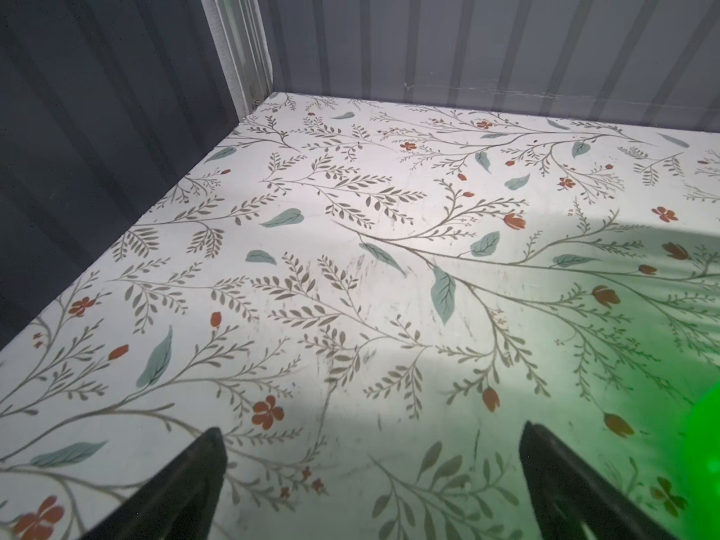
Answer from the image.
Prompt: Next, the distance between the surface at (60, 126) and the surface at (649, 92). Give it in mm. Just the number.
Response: 556

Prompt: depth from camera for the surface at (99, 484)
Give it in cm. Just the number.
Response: 13.2

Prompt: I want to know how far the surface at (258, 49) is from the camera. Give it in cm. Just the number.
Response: 39.0

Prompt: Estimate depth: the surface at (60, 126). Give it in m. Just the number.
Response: 0.232

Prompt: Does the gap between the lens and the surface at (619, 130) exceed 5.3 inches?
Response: Yes.

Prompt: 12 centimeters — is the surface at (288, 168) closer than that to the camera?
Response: No.

